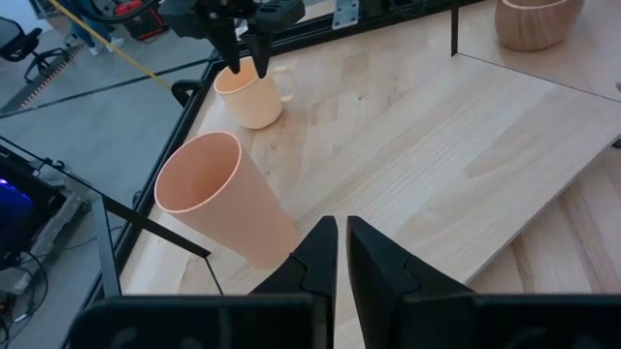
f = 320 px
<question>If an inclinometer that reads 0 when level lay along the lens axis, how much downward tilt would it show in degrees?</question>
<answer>47</answer>
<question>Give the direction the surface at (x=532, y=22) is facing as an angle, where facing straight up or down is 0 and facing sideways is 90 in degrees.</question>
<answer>89</answer>
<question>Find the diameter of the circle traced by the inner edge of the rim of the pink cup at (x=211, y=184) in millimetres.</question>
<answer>68</answer>
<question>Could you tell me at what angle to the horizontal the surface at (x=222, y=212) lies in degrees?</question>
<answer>89</answer>
